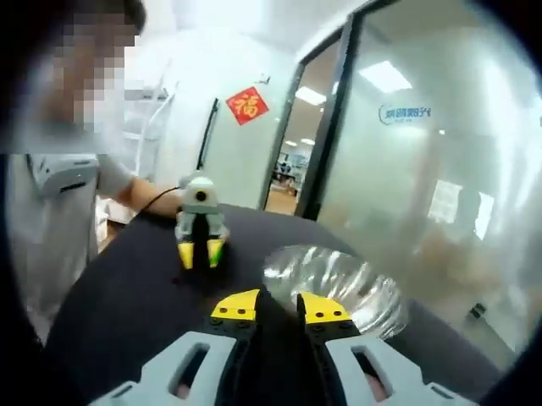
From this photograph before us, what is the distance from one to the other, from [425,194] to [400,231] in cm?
14.2

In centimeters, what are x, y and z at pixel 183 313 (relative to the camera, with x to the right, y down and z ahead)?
(-12.5, 13.9, 17.9)

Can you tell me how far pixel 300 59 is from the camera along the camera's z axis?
59.98 inches

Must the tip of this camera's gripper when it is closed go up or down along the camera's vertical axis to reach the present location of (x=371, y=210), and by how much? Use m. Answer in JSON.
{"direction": "up", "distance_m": 0.045}

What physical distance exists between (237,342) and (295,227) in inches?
24.82

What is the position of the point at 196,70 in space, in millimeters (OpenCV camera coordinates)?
(-947, -1575, 1445)

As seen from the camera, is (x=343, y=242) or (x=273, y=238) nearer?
(x=273, y=238)

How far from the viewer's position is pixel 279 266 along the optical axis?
226 mm

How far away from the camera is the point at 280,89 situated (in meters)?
1.653

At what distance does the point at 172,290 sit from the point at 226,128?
70.87 inches

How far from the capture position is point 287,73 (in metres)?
1.611

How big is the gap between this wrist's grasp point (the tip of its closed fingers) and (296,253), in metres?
0.139

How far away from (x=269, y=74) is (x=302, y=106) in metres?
0.558

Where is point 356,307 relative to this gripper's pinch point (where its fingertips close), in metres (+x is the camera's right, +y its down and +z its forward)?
(0.100, 0.088, 0.082)

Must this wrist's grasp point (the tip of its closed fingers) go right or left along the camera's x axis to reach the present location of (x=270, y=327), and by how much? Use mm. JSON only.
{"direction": "left", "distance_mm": 23}

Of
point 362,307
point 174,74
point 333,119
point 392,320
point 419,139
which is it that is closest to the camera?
point 392,320

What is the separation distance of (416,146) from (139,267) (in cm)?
75.5

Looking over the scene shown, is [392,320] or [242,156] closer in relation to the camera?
[392,320]

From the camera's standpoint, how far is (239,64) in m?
1.505

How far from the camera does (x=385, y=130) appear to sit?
0.543 metres

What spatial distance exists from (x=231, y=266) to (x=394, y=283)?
294mm

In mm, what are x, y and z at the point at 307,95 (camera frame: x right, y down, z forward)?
(280, -1098, 1488)

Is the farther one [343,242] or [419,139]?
[343,242]

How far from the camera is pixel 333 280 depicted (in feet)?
0.841

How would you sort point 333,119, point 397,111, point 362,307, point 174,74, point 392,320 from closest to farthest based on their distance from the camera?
point 392,320 → point 362,307 → point 397,111 → point 333,119 → point 174,74

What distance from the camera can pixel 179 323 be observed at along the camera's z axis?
0.161 metres

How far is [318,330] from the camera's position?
0.209ft
